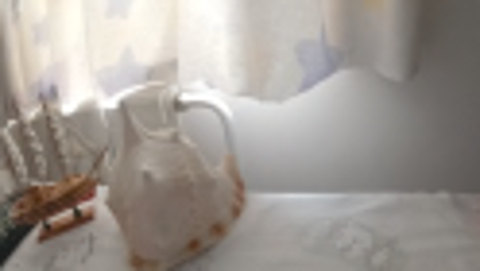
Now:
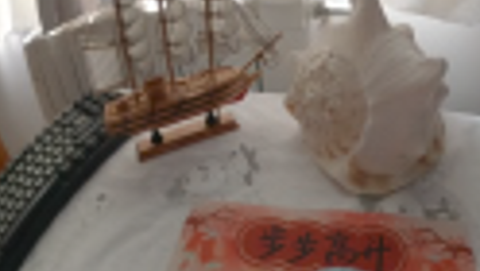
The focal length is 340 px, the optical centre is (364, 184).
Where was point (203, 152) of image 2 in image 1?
[69, 238]
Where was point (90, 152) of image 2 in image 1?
[12, 234]
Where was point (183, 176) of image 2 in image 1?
[55, 254]
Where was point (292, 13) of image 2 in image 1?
[153, 111]
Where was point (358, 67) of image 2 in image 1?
[121, 177]
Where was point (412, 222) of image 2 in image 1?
out of view
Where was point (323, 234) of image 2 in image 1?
out of view
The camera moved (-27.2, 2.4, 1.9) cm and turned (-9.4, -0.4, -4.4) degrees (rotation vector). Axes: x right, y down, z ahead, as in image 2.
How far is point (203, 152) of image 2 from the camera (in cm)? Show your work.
In image 1: (69, 238)
Lens distortion: too large to triangulate
Depth: about 34.8 cm
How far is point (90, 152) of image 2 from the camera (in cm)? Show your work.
In image 1: (12, 234)
Lens distortion: too large to triangulate
Depth: about 29.0 cm
